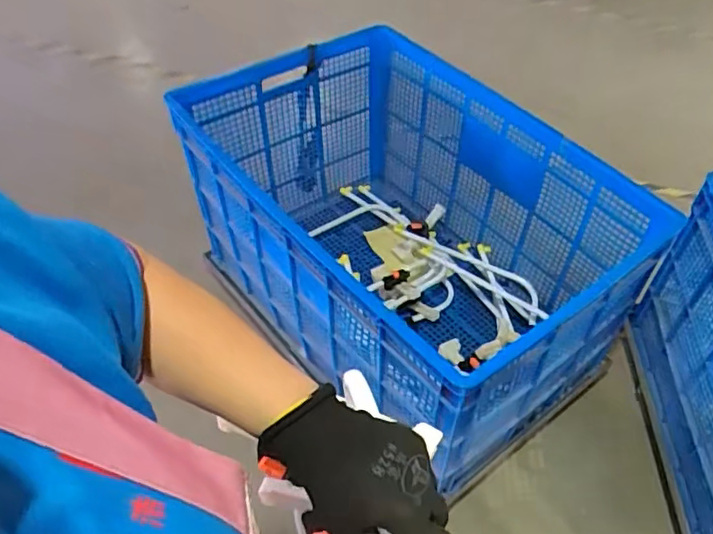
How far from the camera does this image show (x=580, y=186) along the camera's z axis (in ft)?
4.435

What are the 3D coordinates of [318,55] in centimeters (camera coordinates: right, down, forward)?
(-9.3, -54.7, 157.7)

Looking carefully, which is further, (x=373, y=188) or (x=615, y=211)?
(x=373, y=188)

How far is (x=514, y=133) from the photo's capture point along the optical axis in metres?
1.478

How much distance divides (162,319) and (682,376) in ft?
4.409

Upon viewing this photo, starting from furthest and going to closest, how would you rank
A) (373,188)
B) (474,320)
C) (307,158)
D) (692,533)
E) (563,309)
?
(373,188) > (307,158) > (474,320) > (692,533) > (563,309)

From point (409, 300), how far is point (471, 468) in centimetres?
53.1

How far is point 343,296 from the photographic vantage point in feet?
3.694

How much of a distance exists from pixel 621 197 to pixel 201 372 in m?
1.126

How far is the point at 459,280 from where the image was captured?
174.9cm

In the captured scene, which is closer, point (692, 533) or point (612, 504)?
point (692, 533)

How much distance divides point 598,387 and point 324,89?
3.785ft

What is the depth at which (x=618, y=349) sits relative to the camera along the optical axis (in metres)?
1.613

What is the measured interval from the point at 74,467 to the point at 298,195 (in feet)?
5.895

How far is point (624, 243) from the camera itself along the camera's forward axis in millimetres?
1314

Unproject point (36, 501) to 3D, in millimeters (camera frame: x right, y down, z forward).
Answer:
(-102, 76, 194)

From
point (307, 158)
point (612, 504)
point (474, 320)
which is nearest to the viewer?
point (612, 504)

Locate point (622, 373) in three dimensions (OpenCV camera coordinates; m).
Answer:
(0.771, 0.308, 1.586)

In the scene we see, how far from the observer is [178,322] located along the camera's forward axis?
0.421 meters

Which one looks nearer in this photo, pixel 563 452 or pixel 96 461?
pixel 96 461

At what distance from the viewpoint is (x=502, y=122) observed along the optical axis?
4.886ft

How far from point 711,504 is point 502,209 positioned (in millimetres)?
919

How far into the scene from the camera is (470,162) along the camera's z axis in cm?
167.8
